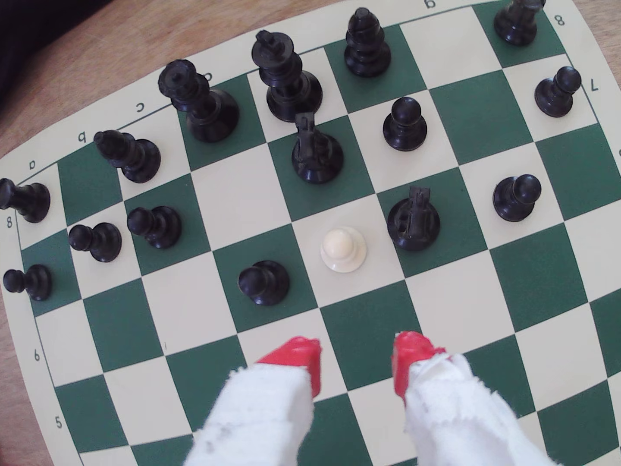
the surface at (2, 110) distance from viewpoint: 10.2 inches.
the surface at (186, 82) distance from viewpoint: 7.3 inches.
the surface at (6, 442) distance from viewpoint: 9.4 inches.
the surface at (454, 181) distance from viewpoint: 8.6 inches.
